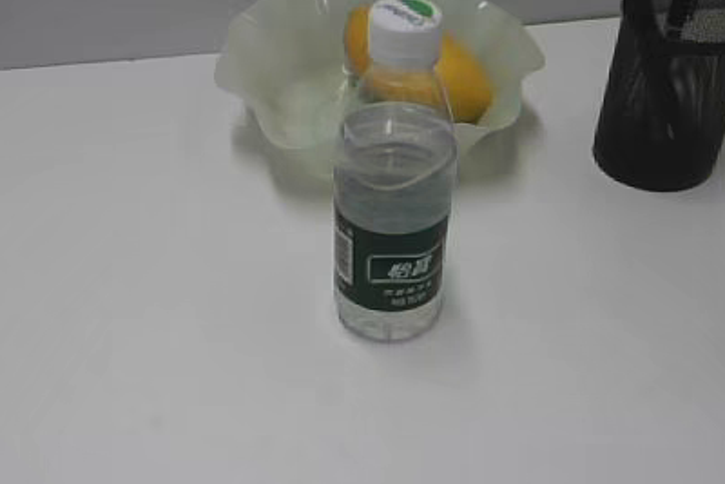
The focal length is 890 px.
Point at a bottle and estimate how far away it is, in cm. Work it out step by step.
Location: (394, 171)
Opposite edges: (336, 162), (454, 175)
Size in the image = √((454 − 336)² + (175 − 162)²) = 119 px
Physical size ≈ 5.5 cm
Distance = focal length × physical size / size in the image = 890 × 5.5 / 119 = 41.1 cm
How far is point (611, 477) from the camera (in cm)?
42.2
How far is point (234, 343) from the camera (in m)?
0.480
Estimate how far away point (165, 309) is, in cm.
49.8
